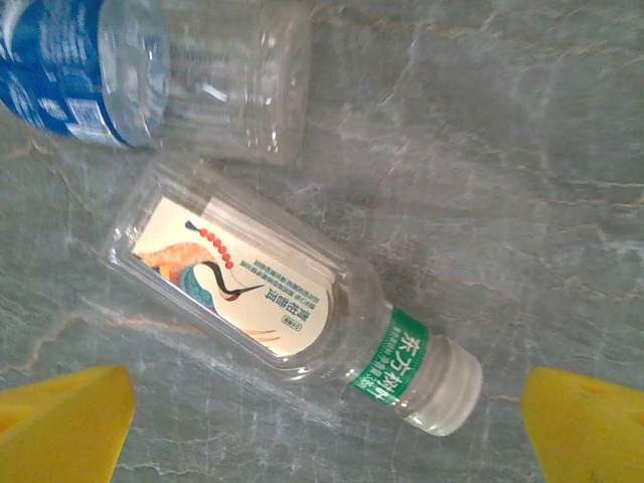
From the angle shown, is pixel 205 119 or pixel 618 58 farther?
pixel 618 58

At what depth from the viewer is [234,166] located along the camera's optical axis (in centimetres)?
20.2

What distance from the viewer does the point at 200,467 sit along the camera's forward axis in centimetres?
21.8

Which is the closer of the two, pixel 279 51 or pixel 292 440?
pixel 279 51

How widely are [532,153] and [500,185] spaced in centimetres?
2.2

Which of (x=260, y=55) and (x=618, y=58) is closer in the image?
(x=260, y=55)

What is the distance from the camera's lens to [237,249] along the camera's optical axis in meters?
0.147

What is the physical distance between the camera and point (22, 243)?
8.31 inches

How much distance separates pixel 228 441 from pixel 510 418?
15.3cm

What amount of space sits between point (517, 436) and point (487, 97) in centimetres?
17.7

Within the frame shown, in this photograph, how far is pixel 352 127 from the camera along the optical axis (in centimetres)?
19.8

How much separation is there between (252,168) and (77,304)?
0.121 m

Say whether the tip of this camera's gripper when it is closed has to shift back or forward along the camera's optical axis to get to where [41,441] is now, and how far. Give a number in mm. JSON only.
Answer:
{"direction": "back", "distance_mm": 28}

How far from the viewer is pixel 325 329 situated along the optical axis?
0.490 ft

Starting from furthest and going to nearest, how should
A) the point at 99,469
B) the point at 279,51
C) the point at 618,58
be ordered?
the point at 618,58 > the point at 279,51 > the point at 99,469

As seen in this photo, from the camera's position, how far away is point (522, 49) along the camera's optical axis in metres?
0.190

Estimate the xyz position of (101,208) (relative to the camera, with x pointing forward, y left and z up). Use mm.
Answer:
(207, 119, 16)

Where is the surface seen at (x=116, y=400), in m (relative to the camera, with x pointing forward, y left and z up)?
(0.087, 0.047, -0.036)

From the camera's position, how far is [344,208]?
0.661 ft

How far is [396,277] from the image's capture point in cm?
20.3

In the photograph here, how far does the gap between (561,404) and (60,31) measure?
0.189 m

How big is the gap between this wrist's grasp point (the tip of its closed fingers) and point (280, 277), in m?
0.061

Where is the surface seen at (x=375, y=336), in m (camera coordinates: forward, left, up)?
(0.158, -0.020, -0.039)

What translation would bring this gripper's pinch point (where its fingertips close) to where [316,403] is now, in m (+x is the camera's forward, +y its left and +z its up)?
(0.118, 0.006, -0.054)

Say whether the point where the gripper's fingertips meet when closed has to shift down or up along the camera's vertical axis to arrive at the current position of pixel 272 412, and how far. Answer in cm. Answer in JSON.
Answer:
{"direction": "down", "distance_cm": 5.9}

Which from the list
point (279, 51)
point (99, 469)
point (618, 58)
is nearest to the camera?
point (99, 469)

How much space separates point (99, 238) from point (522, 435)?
249mm
